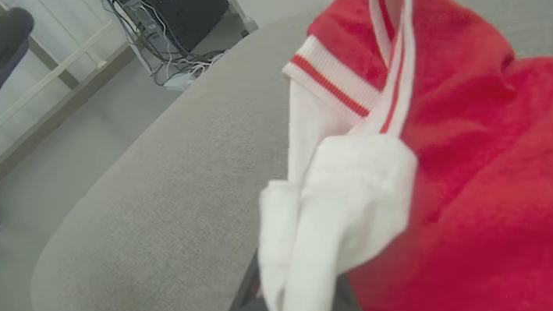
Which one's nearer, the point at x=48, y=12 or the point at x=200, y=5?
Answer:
The point at x=200, y=5.
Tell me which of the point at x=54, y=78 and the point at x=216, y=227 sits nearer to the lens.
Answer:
The point at x=216, y=227.
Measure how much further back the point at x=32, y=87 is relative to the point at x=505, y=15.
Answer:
2.22 metres.
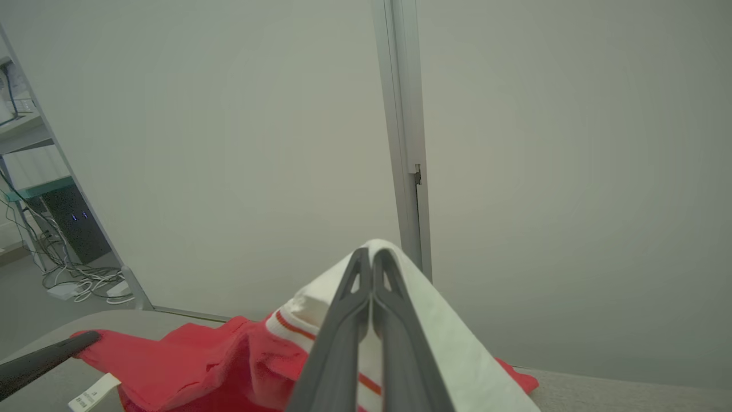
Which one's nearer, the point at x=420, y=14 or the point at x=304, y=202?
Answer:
The point at x=420, y=14.
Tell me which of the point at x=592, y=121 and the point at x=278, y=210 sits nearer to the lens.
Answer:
The point at x=592, y=121.
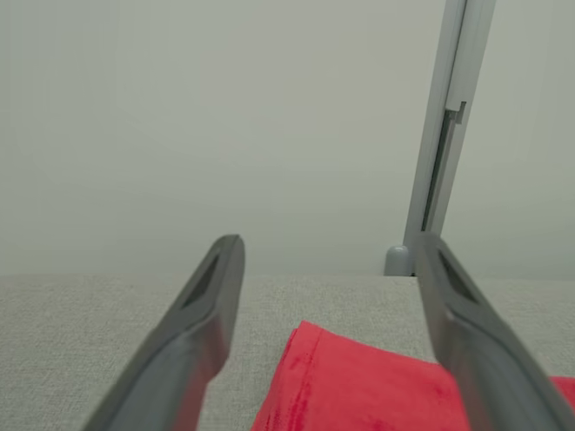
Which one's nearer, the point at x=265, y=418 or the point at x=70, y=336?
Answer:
The point at x=265, y=418.
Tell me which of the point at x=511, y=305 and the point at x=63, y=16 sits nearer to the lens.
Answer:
The point at x=511, y=305.
